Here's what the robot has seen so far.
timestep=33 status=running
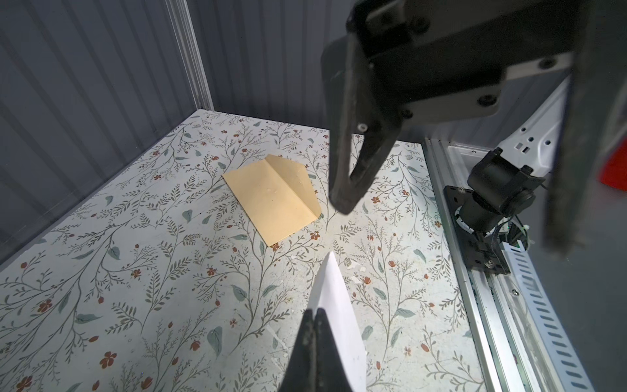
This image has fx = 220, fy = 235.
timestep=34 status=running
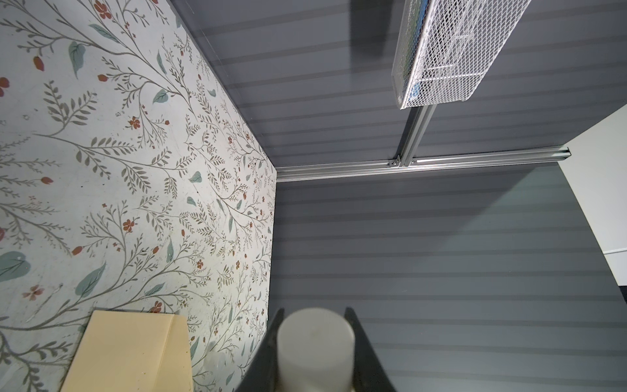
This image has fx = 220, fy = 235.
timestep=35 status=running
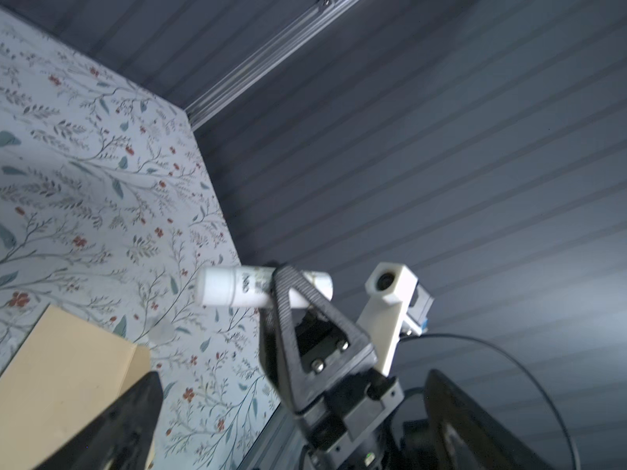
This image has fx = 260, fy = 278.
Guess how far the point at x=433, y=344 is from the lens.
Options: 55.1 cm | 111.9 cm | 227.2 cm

55.1 cm

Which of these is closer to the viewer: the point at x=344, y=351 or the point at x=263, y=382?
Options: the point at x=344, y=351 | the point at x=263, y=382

the point at x=344, y=351

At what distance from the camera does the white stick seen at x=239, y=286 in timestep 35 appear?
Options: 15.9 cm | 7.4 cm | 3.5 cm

15.9 cm

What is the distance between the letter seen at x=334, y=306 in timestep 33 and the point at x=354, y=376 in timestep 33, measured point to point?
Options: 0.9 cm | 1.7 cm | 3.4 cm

3.4 cm

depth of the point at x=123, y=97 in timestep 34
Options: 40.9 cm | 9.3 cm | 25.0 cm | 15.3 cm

25.0 cm

